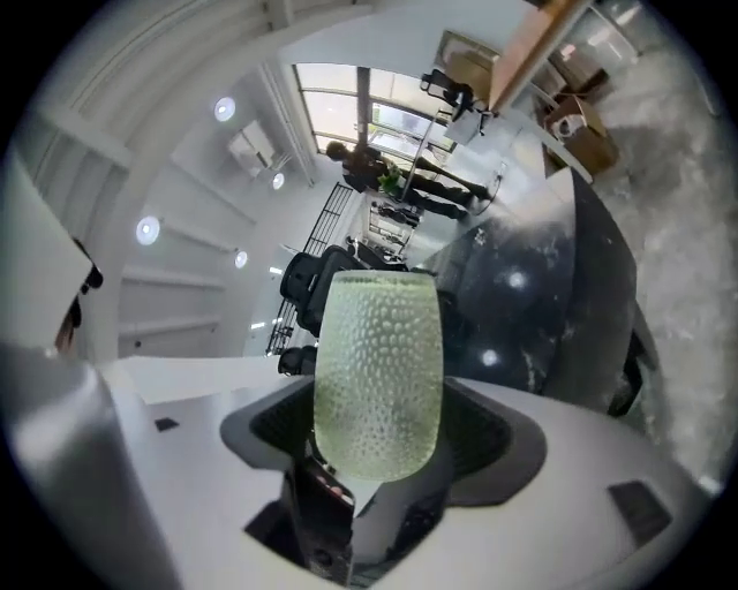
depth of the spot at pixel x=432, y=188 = 1710 mm
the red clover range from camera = can't see any red clover
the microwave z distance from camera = not in the image
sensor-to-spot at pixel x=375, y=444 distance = 73 mm
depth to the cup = 77 mm
